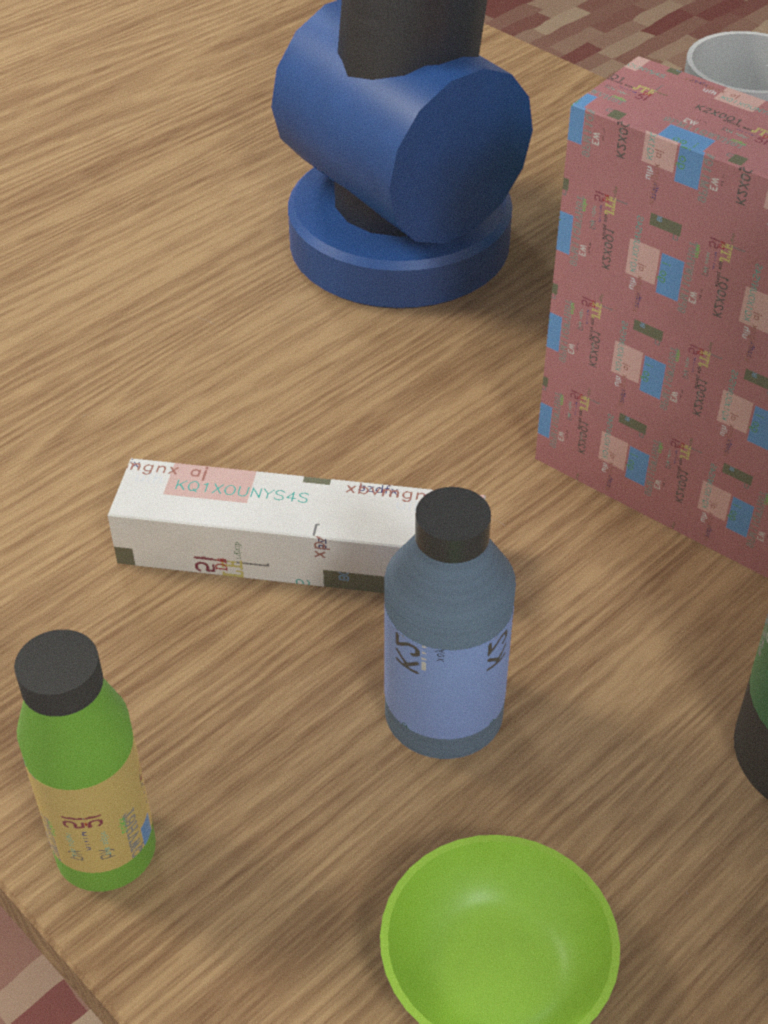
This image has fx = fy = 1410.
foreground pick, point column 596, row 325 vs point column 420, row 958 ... point column 420, row 958
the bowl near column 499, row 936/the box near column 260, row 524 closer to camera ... the bowl
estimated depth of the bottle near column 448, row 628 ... 22.2 inches
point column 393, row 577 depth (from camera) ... 22.7 inches
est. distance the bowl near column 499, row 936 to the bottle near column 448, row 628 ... 4.9 inches
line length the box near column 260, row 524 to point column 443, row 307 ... 9.5 inches
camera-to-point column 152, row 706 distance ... 25.6 inches
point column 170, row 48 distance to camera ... 43.0 inches
